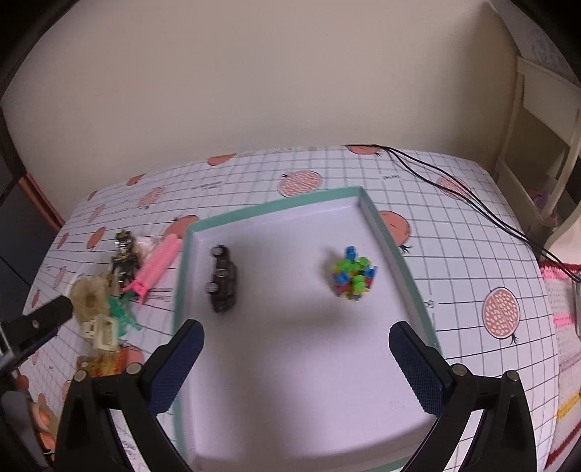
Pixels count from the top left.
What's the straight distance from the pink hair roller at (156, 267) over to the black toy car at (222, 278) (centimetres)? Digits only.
11.0
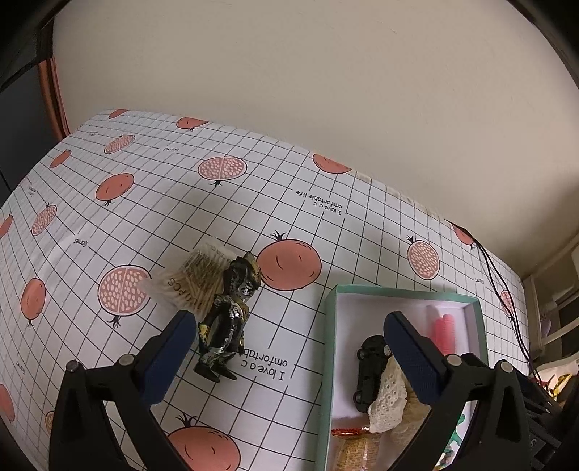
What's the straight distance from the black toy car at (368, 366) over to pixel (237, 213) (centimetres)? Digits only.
22.0
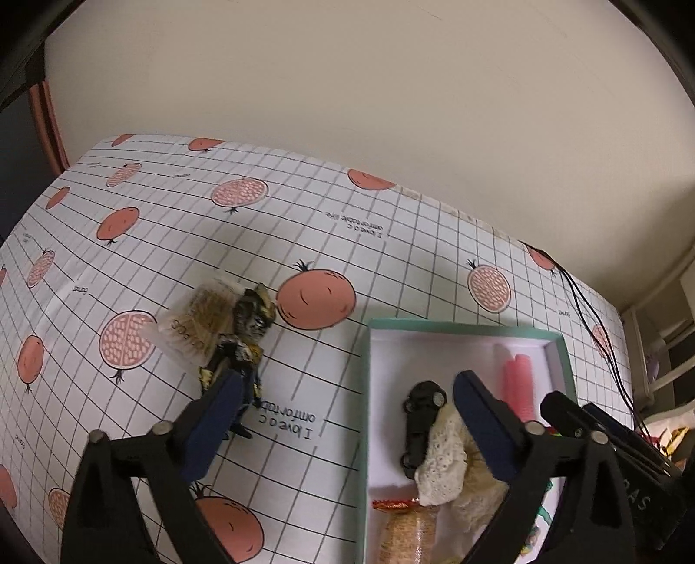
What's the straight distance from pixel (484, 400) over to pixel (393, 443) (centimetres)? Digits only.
12.1
